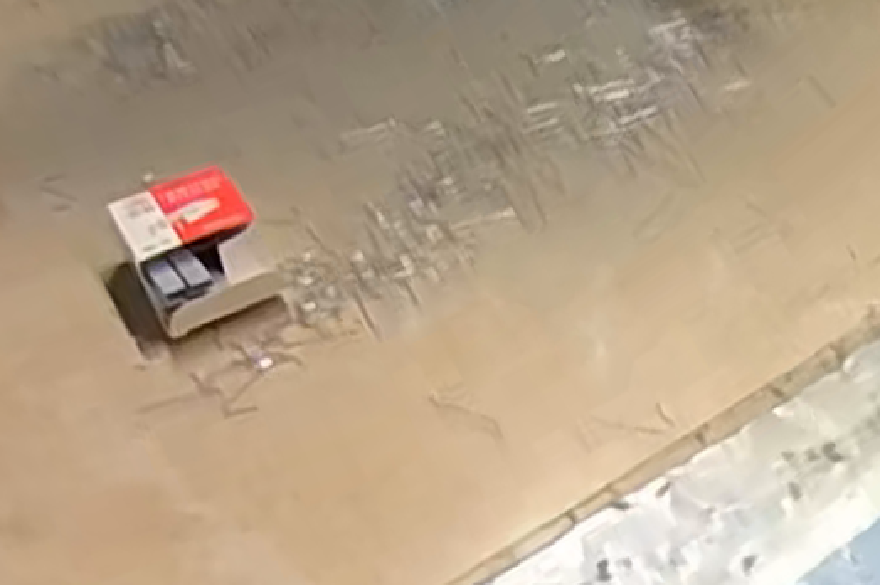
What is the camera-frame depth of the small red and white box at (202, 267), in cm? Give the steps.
Opposite edges: (162, 180), (223, 320)
Physical size across the line of sight ≈ 6.6 cm
Apparent size = √((223 - 162)² + (320 - 180)²) = 153 px
Focal length ≈ 1350 px
Distance from the camera = focal length · physical size / apparent size = 1350 · 6.6 / 153 = 58.2 cm
